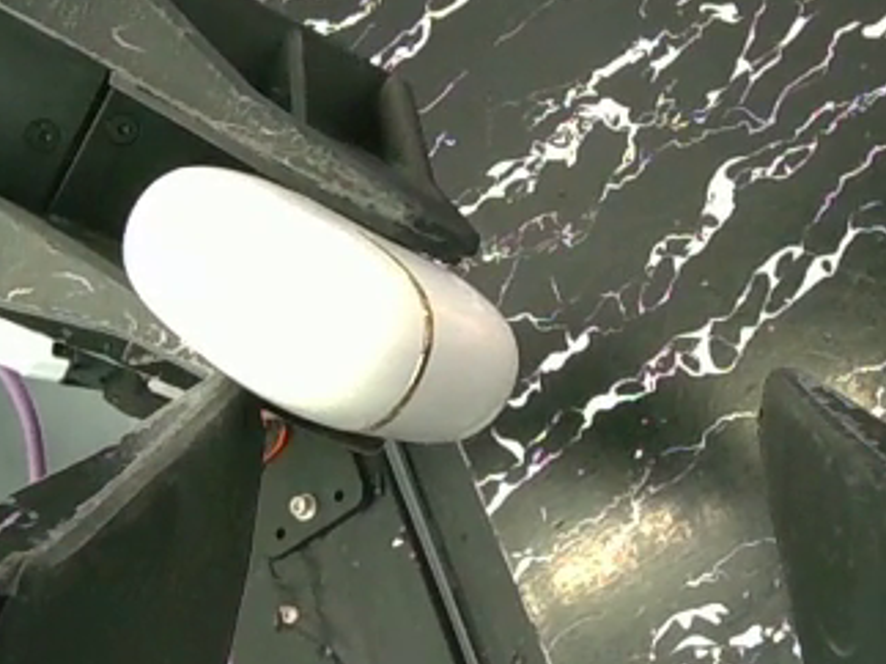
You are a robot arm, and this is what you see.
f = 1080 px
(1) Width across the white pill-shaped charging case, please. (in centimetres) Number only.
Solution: 2.5
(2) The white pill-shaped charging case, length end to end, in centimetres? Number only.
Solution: 5.6
